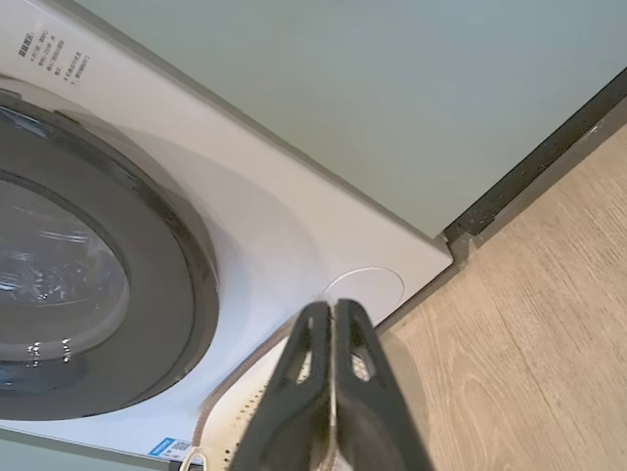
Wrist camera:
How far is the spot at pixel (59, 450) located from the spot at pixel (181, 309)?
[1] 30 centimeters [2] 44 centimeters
2
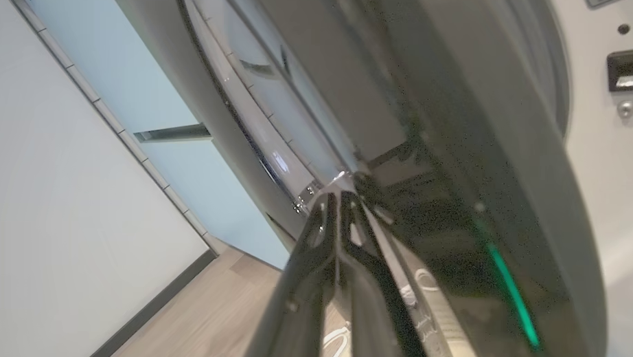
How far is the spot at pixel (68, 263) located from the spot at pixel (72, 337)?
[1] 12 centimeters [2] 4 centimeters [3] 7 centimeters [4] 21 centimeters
4
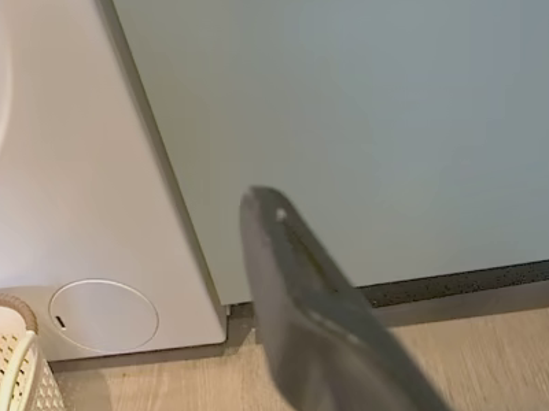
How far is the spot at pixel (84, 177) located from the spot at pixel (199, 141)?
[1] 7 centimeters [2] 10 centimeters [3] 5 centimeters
2
